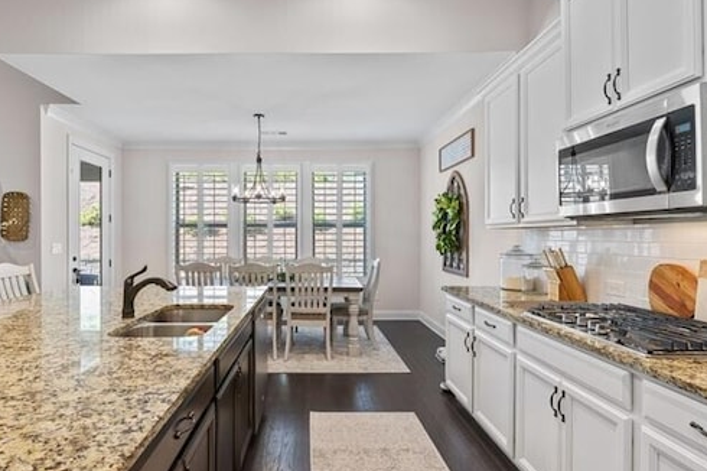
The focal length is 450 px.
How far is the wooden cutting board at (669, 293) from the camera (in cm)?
207.0
